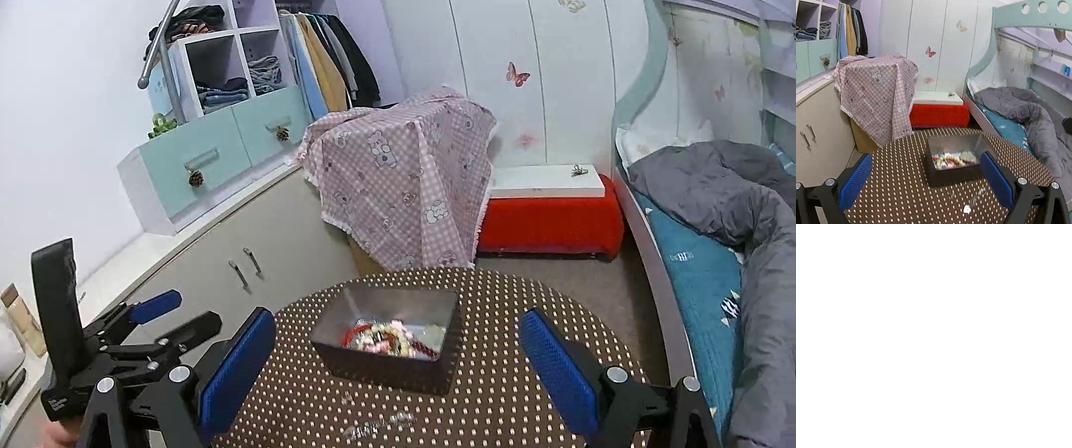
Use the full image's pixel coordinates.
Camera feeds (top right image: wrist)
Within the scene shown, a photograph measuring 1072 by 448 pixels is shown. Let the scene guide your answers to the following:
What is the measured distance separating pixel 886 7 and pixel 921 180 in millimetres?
1658

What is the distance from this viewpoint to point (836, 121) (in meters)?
0.78

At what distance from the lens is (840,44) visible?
0.79 meters

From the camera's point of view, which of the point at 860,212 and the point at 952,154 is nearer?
the point at 860,212

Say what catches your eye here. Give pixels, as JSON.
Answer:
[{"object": "silvery chain", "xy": [978, 195]}]

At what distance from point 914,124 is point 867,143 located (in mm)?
570

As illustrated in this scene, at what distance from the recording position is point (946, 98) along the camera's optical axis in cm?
153.7

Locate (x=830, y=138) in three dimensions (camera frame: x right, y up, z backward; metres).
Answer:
(-0.672, -0.167, -0.681)

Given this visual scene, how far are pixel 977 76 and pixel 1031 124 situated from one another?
956mm

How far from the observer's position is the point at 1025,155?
351 mm

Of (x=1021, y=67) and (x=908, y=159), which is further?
(x=1021, y=67)

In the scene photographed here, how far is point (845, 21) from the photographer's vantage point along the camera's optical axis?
2.425ft

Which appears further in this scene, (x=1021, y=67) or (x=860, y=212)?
(x=1021, y=67)

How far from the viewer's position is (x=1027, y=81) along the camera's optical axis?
1.80 metres

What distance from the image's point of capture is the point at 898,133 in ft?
3.02

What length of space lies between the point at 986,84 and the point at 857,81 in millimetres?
1489

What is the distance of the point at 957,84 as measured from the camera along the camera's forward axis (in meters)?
1.71

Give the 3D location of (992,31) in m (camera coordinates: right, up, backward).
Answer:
(0.763, 1.026, -1.397)
